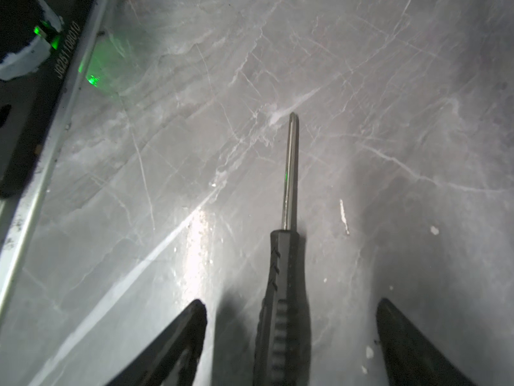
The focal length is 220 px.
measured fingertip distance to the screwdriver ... 0.7 cm
